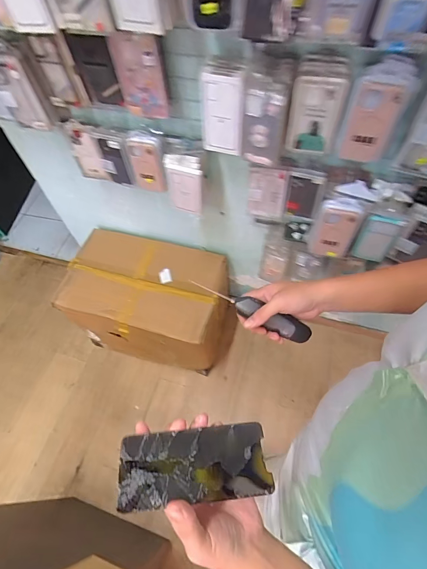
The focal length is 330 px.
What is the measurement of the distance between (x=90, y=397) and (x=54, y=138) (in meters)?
1.08

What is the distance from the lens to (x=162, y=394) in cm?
151.5

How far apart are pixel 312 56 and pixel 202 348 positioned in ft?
3.10

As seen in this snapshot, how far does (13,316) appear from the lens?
5.852 ft

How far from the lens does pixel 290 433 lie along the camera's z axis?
4.533ft

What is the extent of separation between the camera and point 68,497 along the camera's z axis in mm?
1287

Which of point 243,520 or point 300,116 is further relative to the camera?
point 300,116

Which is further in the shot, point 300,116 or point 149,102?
point 149,102

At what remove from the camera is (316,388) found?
1521 millimetres

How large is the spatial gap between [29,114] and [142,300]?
69.4 centimetres

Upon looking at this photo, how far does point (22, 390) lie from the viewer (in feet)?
5.04

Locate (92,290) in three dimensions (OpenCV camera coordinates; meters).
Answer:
(-0.480, 0.025, 1.303)

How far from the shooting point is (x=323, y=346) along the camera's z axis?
5.196ft

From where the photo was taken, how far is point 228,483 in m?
0.32

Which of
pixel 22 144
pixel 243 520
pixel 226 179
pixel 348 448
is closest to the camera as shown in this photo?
pixel 348 448

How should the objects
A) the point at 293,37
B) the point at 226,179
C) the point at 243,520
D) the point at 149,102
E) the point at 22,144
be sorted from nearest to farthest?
1. the point at 243,520
2. the point at 293,37
3. the point at 149,102
4. the point at 226,179
5. the point at 22,144

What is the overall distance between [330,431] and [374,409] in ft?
0.29

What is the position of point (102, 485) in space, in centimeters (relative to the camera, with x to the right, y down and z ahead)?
(-44.3, 80.2, 130.1)

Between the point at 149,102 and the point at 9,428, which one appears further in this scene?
the point at 9,428

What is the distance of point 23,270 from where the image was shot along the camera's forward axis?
1.93m

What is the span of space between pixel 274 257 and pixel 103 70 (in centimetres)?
68.8

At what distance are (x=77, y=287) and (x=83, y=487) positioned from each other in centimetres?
80.2

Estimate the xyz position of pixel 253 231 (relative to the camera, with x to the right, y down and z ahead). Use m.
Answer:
(0.153, -0.200, 1.240)
